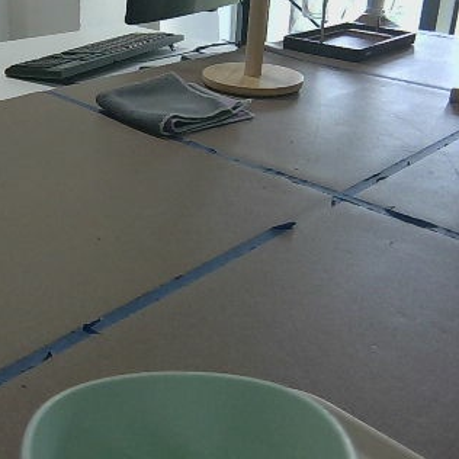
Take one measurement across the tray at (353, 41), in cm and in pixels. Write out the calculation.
Real size ≈ 22.6 cm
Opposite edges: (283, 41), (413, 41)
Apparent size = 413 - 283 = 130 px
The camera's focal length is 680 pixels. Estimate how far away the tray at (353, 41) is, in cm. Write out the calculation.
Distance from the camera = focal length * real size / apparent size = 680 * 22.6 / 130 = 118.2 cm
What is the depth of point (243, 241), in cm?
47.1
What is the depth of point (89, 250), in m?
0.454
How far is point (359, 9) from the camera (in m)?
1.210
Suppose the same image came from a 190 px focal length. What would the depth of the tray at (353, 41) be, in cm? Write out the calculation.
Distance from the camera = focal length * real size / apparent size = 190 * 22.6 / 130 = 33.0 cm
